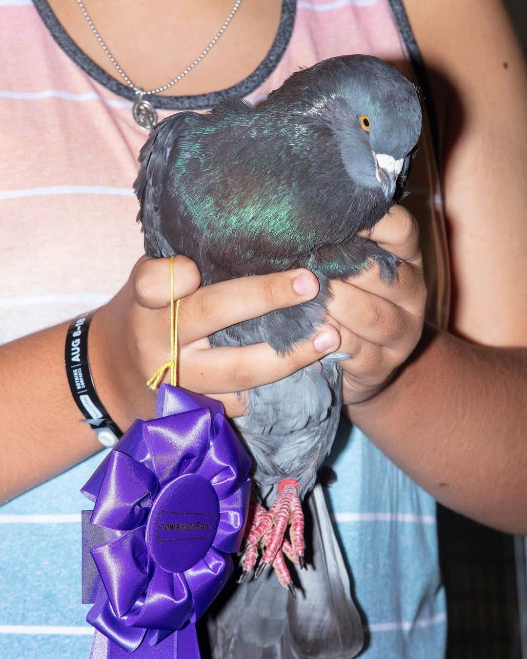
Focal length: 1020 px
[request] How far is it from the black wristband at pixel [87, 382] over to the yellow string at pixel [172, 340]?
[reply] Around 7.1 cm.
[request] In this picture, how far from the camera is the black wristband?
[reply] Around 47.5 cm.
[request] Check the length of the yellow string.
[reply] Around 5.6 cm.
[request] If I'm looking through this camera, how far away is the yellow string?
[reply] Around 42.3 cm.
